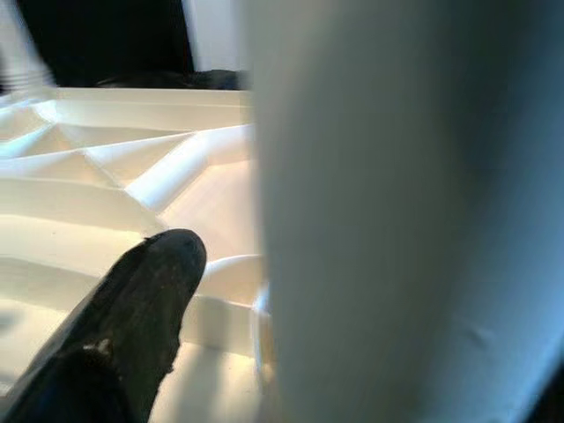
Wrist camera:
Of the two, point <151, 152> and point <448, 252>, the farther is point <151, 152>.
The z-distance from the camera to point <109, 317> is 6.1 centimetres.
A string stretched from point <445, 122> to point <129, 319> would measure 6.7 centimetres.
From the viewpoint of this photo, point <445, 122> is 6.5 centimetres away.
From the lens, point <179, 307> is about 7.8 centimetres away.
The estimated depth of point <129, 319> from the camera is 6.2 centimetres.
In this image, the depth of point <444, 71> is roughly 6.3 centimetres.
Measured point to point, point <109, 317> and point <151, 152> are 20.7 centimetres apart.
